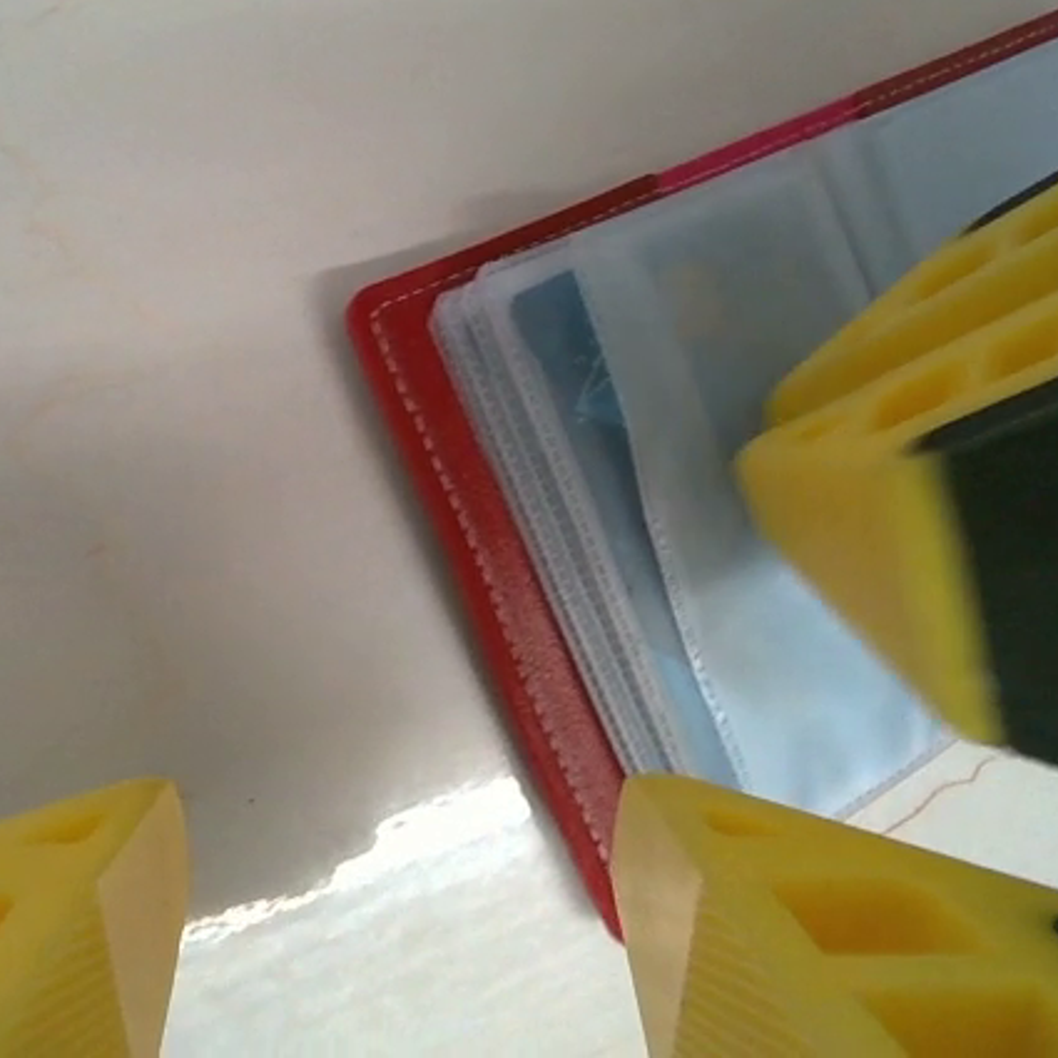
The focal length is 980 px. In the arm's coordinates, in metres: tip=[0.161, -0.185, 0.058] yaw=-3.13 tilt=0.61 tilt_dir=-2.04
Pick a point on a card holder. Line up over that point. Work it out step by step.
Card holder: pixel (514, 611)
Going straight down, the gripper lands at: (300, 734)
Offset right in the picture: about 0.031 m
Offset up in the picture: about 0.017 m
Picture right, in the arm's axes = (cos(yaw), sin(yaw)) = (cos(-3.13), sin(-3.13)) = (-1.000, -0.012)
Picture up, in the arm's axes = (-sin(yaw), cos(yaw)) = (0.012, -1.000)
Move = offset right * picture right + offset up * picture up = 0.031 * (-1.000, -0.012) + 0.017 * (0.012, -1.000) = (-0.031, -0.017) m
Target = tip + move = (0.161, -0.185) + (-0.031, -0.017) = (0.130, -0.202) m
Distance to move = sqrt((-0.031)^2 + (-0.017)^2) = 0.035 m
Lined up before moving (within 0.02 m)? 0.035 >= 0.02, so no
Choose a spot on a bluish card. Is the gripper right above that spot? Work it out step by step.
Bluish card: pixel (586, 402)
Going straight down, the gripper lands at: (300, 734)
Offset right in the picture: about 0.042 m
Offset up in the picture: about 0.048 m
Picture right, in the arm's axes = (cos(yaw), sin(yaw)) = (cos(-3.13), sin(-3.13)) = (-1.000, -0.012)
Picture up, in the arm's axes = (-sin(yaw), cos(yaw)) = (0.012, -1.000)
Move = offset right * picture right + offset up * picture up = 0.042 * (-1.000, -0.012) + 0.048 * (0.012, -1.000) = (-0.041, -0.049) m
Target = tip + move = (0.161, -0.185) + (-0.041, -0.049) = (0.120, -0.234) m
Distance to move = sqrt((-0.041)^2 + (-0.049)^2) = 0.064 m
Lined up (within 0.02 m)? 0.064 >= 0.02, so no
